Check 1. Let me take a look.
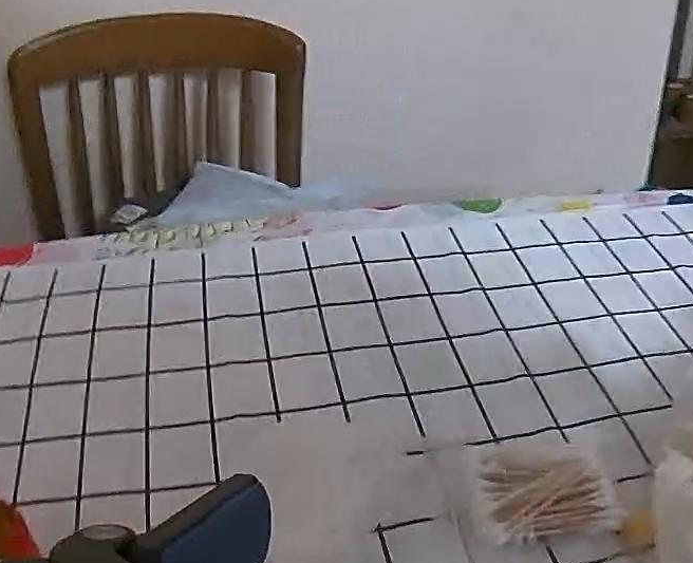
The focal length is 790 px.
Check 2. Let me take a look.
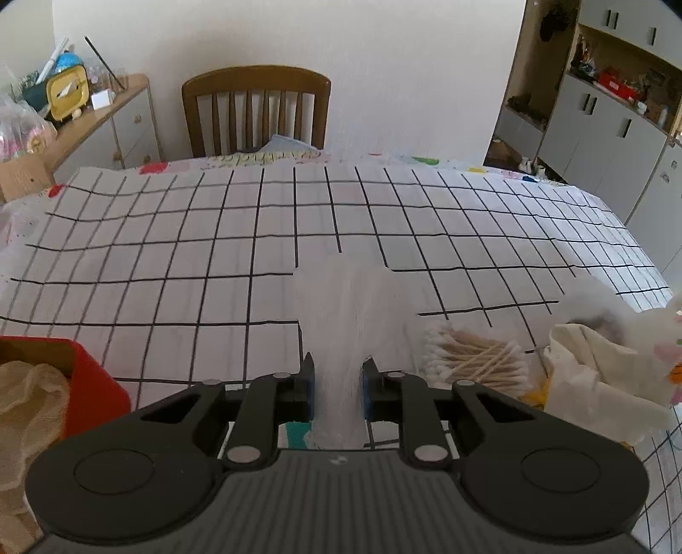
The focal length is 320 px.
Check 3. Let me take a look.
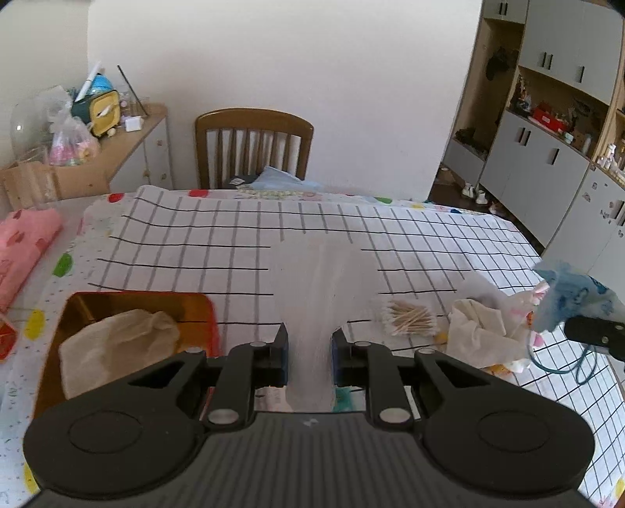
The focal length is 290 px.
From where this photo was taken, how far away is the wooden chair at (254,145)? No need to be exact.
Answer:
108 cm.
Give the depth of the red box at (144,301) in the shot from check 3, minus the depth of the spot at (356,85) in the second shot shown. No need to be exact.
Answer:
-62 cm.
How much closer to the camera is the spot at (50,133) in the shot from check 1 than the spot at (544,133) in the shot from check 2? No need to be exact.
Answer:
77 cm.
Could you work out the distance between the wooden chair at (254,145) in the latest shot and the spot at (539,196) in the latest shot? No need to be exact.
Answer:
210 cm.
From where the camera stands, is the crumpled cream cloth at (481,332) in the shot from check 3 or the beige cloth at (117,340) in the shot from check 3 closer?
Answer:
The beige cloth.
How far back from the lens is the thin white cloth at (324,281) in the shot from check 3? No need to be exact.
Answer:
15 cm.
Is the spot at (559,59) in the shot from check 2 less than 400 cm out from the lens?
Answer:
Yes.
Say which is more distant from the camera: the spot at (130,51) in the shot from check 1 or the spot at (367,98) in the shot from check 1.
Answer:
The spot at (367,98) in the shot from check 1.
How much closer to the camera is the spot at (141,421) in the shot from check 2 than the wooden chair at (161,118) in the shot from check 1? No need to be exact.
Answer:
113 cm.
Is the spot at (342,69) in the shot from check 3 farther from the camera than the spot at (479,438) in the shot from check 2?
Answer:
Yes.
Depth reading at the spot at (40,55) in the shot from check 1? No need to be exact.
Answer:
104 cm.
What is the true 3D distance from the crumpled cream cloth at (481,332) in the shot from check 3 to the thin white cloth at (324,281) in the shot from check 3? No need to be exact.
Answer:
29 cm.
